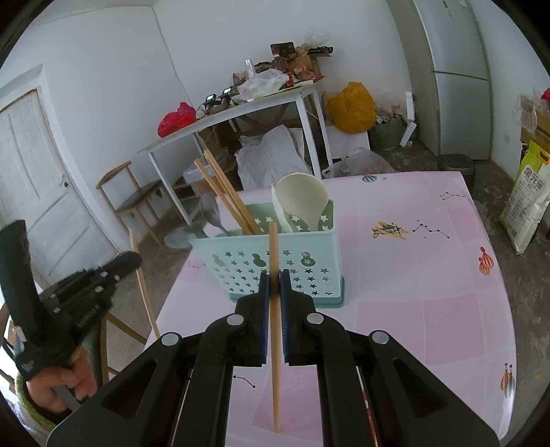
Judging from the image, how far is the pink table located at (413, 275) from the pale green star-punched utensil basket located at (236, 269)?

around 25.8 centimetres

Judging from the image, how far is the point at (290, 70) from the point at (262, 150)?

around 75.6 centimetres

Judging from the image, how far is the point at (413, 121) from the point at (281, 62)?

around 127.5 centimetres

